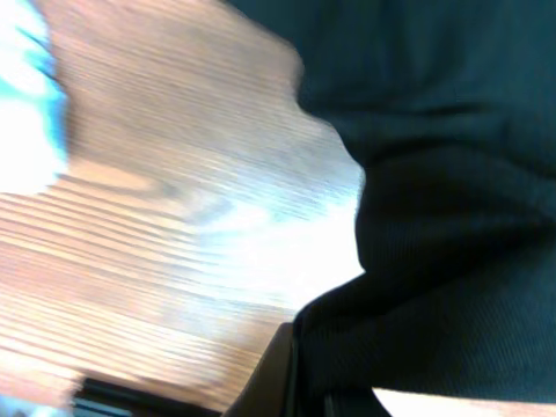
Prompt: Distance of the spot at pixel (x=125, y=333) relative to the spot at pixel (x=173, y=36)? In inches, please.
Response: Approximately 8.8 in.

Prompt: Looking at this photo, what's the depth of the spot at pixel (x=115, y=89)? In inches, please.
Response: Estimated at 8.5 in.

Prompt: Q: distance between the spot at pixel (x=115, y=89) and the spot at pixel (x=49, y=295)? In inches, please.
Response: Roughly 7.0 in.

Prompt: Can you tell how far the spot at pixel (x=132, y=165) is from the camera? In inches, please.
Response: Close to 9.2 in.

Prompt: Which is closer: the spot at pixel (x=125, y=333), the spot at pixel (x=178, y=195)?
Response: The spot at pixel (x=178, y=195) is in front.

Prompt: how much deeper in the frame is the spot at pixel (x=49, y=295) than the spot at pixel (x=173, y=36)
In inches, please.
Response: 4.1 in.

Prompt: is the camera less than 20 in away from the spot at pixel (x=78, y=397)
Response: Yes

